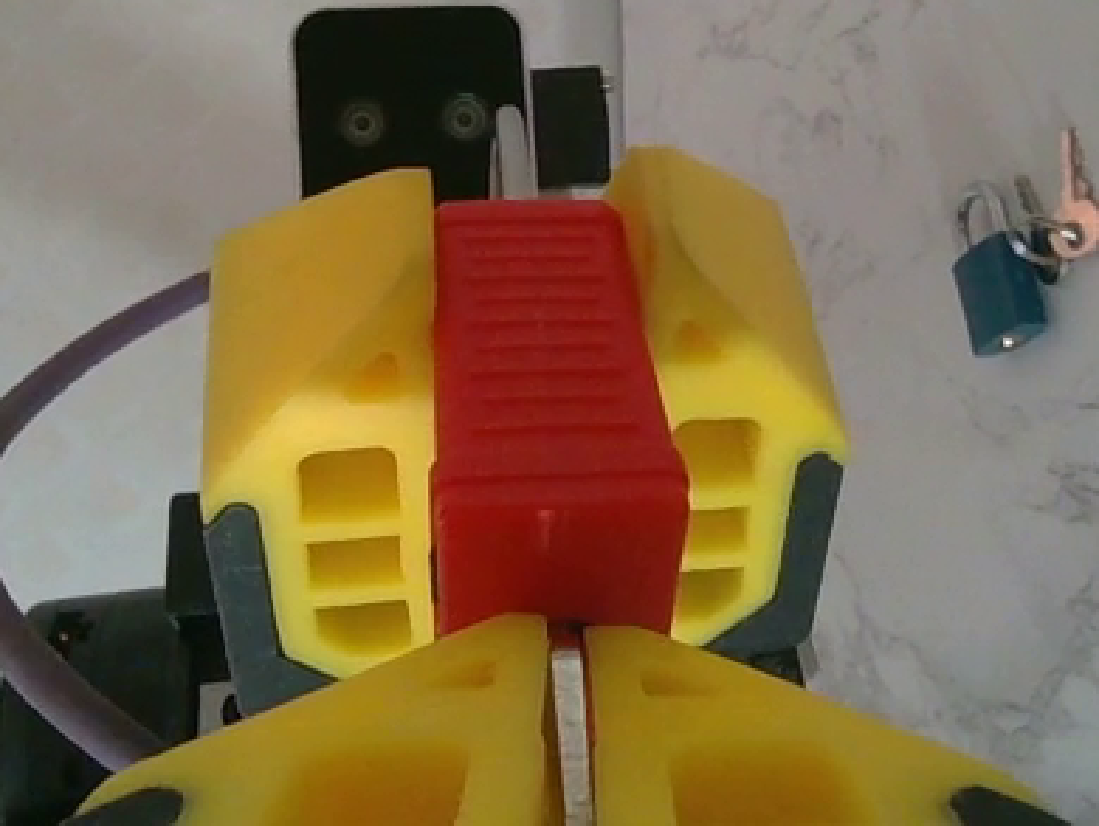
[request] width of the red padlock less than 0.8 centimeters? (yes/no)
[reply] No.
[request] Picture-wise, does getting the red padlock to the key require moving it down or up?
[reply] down
